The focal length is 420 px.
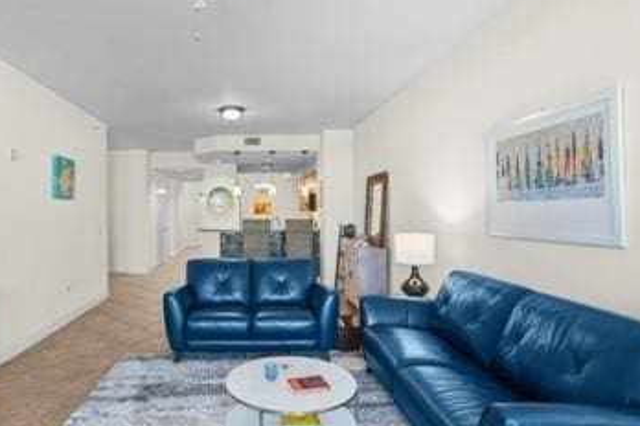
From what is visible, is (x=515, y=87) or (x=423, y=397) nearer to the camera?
(x=423, y=397)

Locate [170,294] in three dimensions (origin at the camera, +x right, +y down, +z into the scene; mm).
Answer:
(-1359, 725, 3474)

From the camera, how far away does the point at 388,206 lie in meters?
5.54

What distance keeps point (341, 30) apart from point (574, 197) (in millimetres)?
1907

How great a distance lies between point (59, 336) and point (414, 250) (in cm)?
374

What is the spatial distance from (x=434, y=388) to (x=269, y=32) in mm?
2609

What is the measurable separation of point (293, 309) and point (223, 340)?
71 centimetres

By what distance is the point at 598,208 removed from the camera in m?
2.43

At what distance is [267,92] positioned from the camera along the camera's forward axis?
4674 millimetres

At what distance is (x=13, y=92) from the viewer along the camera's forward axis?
135 inches

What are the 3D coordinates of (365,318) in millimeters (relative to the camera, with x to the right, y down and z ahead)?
(288, 816, 3312)

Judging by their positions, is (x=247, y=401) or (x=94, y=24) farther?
(x=94, y=24)

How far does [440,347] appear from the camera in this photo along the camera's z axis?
9.36 feet

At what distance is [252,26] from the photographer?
9.89 ft

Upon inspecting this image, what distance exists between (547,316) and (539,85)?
4.62 ft

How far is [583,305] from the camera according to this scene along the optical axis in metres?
2.31

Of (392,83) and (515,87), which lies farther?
(392,83)

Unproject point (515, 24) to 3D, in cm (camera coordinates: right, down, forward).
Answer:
(122, -124, 304)

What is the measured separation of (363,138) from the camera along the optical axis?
6.53 metres

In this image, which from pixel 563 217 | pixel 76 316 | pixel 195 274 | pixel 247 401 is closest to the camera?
pixel 247 401

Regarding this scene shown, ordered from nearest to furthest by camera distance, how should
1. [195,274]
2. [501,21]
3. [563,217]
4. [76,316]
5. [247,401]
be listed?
[247,401] → [563,217] → [501,21] → [195,274] → [76,316]

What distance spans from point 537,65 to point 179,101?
11.9ft

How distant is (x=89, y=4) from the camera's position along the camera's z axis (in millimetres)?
2465
